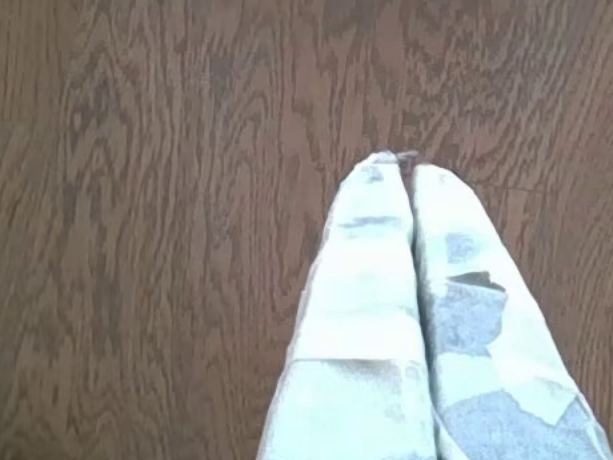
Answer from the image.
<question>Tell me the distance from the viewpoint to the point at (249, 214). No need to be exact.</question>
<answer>approximately 25in</answer>
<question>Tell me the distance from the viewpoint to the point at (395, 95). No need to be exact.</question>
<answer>approximately 26in</answer>
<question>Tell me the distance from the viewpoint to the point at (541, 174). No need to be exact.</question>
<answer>approximately 26in</answer>
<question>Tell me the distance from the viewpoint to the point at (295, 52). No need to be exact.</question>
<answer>approximately 26in</answer>
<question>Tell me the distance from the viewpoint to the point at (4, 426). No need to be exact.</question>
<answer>approximately 24in</answer>
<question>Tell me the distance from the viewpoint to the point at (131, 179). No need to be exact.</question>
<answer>approximately 25in</answer>
